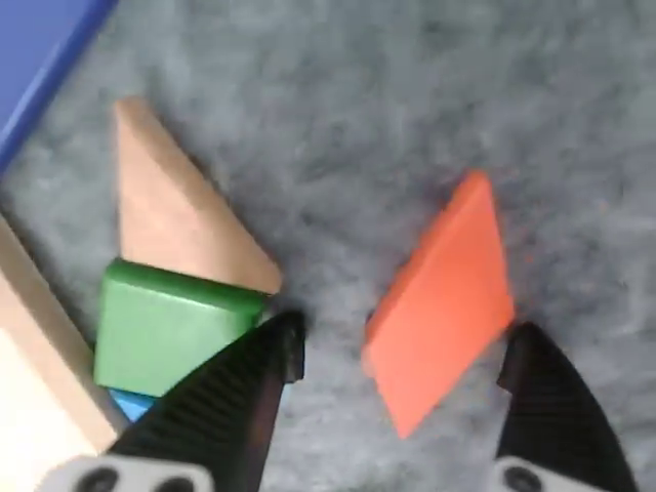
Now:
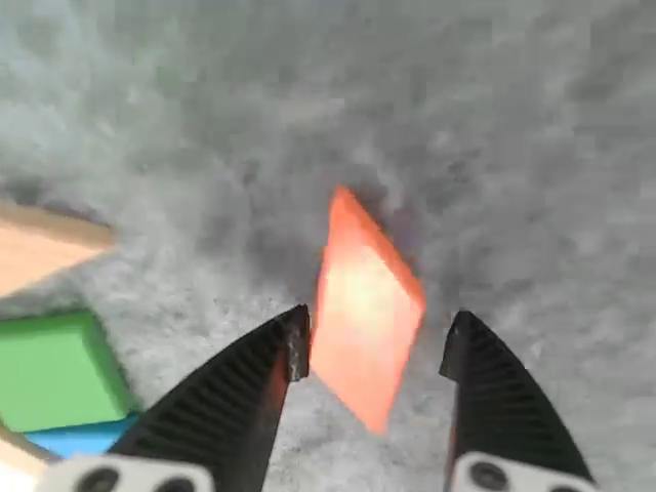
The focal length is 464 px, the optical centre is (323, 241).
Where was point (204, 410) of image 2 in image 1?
on the gripper
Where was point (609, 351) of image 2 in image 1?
out of view
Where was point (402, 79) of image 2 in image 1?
out of view
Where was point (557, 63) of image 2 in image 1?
out of view
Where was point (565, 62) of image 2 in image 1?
out of view
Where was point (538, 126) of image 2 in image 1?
out of view
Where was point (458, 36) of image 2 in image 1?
out of view
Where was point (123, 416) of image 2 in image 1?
hidden
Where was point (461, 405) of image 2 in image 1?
on the gripper
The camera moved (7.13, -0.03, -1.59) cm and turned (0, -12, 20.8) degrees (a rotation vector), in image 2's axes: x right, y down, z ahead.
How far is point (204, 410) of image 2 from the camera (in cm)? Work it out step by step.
Same point in image 1: it moves with the camera, so can't triangulate
Estimated depth ≈ 8.9 cm
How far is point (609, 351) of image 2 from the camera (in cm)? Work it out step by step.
Same point in image 1: out of view, so can't triangulate
Estimated depth ≈ 12.9 cm
